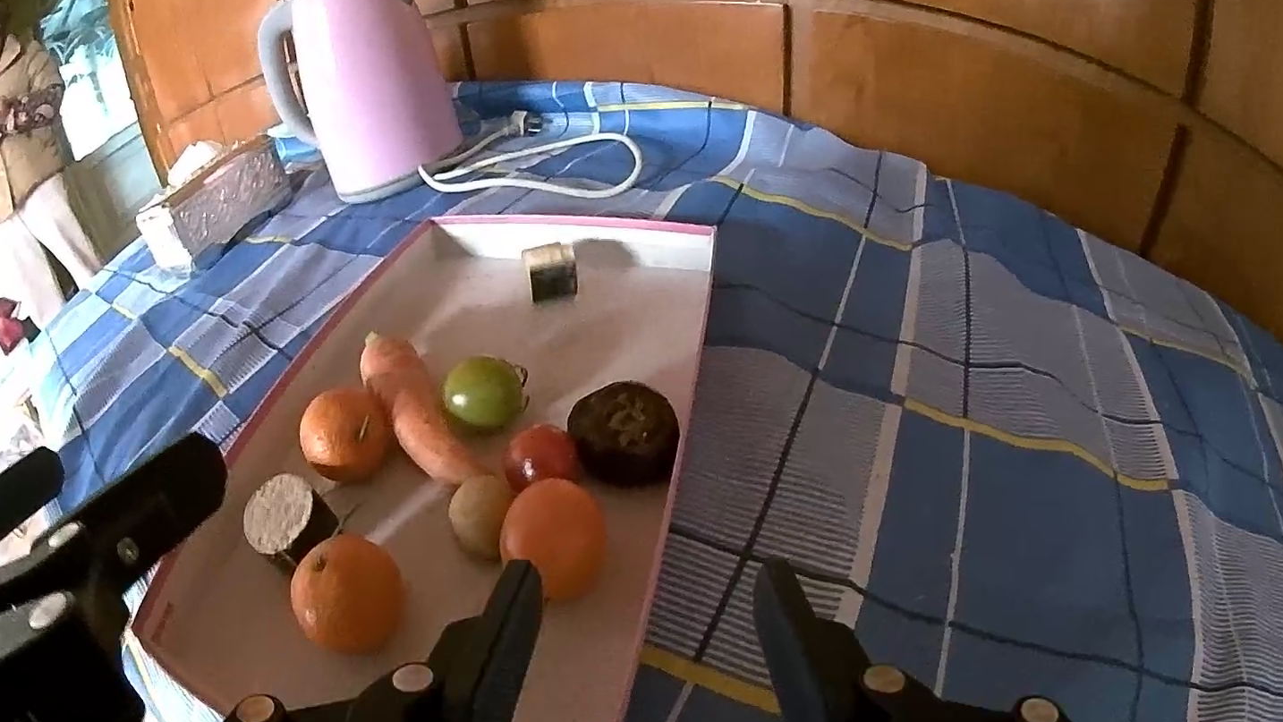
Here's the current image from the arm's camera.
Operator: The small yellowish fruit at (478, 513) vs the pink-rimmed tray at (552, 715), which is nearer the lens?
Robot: the pink-rimmed tray
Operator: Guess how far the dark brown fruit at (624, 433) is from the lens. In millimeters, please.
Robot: approximately 199 mm
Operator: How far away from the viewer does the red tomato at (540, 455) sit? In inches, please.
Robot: approximately 7.6 in
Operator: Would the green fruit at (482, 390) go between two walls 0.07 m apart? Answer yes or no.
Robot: yes
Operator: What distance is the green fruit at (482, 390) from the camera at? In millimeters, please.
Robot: approximately 213 mm
